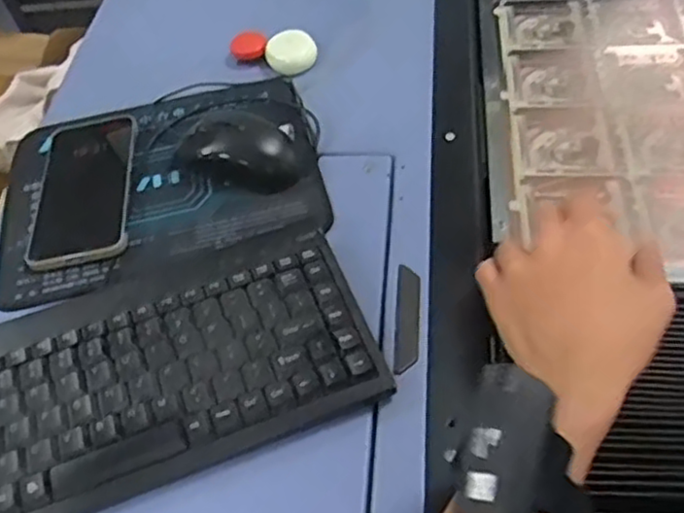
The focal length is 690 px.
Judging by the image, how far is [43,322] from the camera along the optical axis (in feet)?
1.508

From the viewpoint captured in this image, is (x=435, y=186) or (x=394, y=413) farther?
(x=435, y=186)

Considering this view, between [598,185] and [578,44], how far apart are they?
0.181 meters

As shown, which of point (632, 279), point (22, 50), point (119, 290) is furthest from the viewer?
point (22, 50)

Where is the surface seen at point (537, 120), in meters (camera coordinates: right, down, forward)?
(0.163, -0.113, 0.578)

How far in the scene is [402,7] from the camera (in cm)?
71.9

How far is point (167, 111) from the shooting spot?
625mm

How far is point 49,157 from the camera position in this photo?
59.6 cm

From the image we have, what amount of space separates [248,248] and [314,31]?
0.335 m

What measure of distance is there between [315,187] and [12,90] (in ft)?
2.083

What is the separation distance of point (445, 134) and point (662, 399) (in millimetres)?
270

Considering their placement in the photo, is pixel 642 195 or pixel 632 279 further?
pixel 642 195

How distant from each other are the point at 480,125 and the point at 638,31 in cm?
19.3

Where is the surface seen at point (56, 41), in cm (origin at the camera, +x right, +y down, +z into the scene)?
(-43.0, -32.4, 104.4)

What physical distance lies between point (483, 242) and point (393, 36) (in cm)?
28.7

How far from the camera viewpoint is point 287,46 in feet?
2.249

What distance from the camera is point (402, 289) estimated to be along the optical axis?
18.92 inches

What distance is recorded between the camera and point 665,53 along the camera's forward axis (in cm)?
61.8

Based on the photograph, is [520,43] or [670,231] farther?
[520,43]

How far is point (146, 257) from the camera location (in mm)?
513

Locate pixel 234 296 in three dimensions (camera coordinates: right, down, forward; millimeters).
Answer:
(-71, 27, 458)

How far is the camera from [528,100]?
0.594 meters

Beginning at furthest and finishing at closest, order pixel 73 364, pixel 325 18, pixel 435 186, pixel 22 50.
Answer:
pixel 22 50 → pixel 325 18 → pixel 435 186 → pixel 73 364
